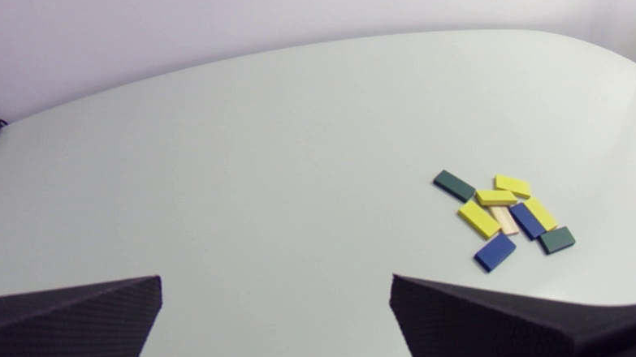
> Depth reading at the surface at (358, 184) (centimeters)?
37 centimetres
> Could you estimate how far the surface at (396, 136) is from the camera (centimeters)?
43 centimetres
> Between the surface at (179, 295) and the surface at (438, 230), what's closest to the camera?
the surface at (179, 295)
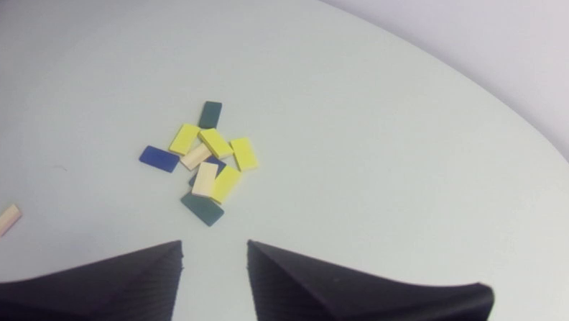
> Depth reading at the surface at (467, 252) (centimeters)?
34 centimetres
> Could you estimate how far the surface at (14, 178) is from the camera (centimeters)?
30 centimetres
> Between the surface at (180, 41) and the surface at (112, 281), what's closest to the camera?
the surface at (112, 281)
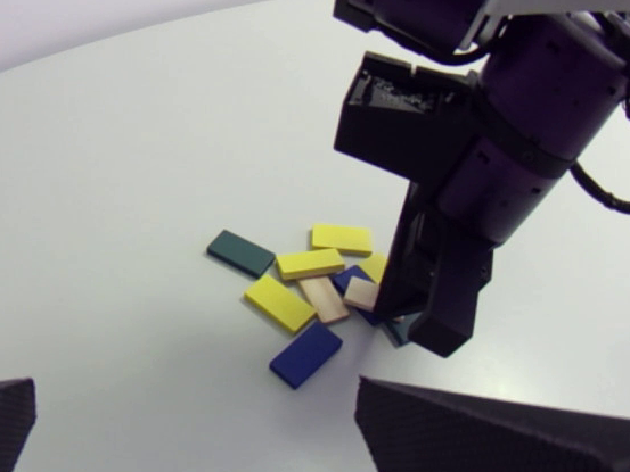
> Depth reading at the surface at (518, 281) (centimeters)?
36 centimetres
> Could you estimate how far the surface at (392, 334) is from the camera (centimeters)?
32 centimetres
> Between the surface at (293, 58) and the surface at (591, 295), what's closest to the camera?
the surface at (591, 295)
